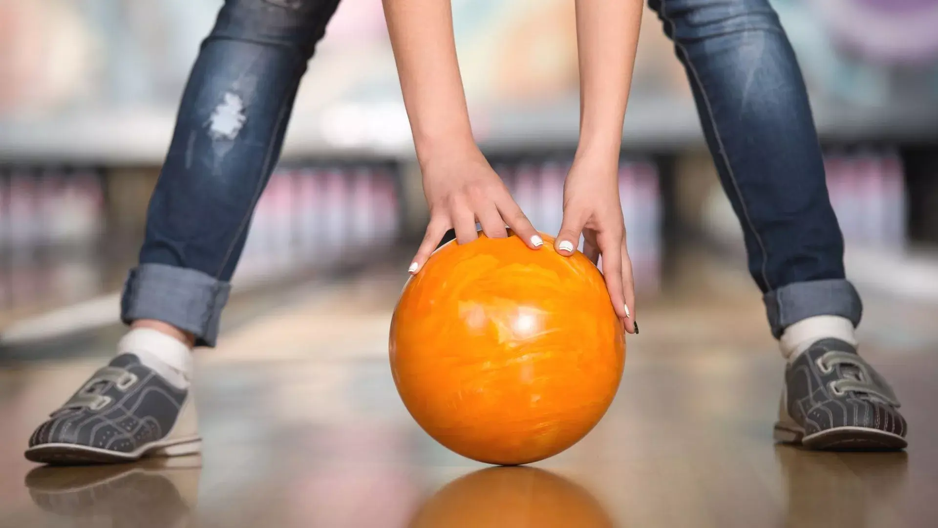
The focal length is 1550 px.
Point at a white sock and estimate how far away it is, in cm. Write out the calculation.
Location: (814, 334)
Edges: (778, 344), (853, 323)
Size in pixels = √((853 - 778)² + (344 - 323)²) = 78 px
Real size ≈ 8.4 cm
Distance = focal length · real size / size in pixels = 1550 · 8.4 / 78 = 166.9 cm
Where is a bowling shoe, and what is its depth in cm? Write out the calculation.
Location: (119, 420)
Edges: (29, 439), (194, 403)
Size in pixels = √((194 - 29)² + (439 - 403)²) = 169 px
Real size ≈ 17.3 cm
Distance = focal length · real size / size in pixels = 1550 · 17.3 / 169 = 158.7 cm
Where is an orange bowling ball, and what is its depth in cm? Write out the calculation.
Location: (505, 348)
Edges: (391, 322), (620, 375)
Size in pixels = √((620 - 391)² + (375 - 322)²) = 235 px
Real size ≈ 21.8 cm
Distance = focal length · real size / size in pixels = 1550 · 21.8 / 235 = 143.8 cm
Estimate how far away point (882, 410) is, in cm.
154.9
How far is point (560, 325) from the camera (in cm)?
142.3
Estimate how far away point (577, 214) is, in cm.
149.6
